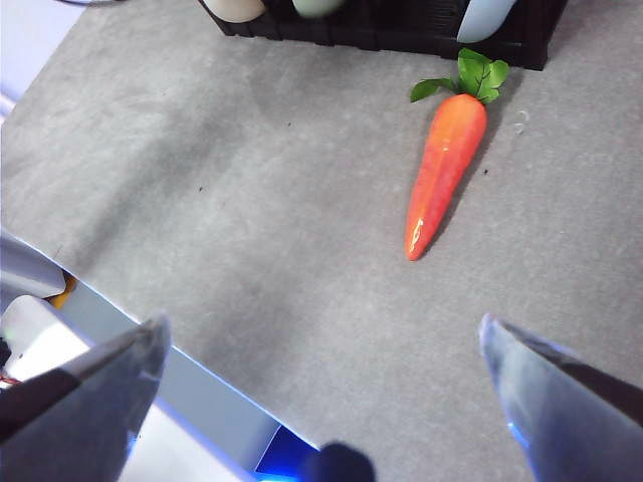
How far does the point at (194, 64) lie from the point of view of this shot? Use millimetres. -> 592
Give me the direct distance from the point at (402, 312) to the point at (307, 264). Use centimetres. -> 9.8
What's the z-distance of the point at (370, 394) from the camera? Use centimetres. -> 34.0
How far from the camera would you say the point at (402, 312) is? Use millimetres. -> 355
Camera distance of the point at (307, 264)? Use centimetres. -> 40.5
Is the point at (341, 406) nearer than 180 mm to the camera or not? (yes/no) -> no
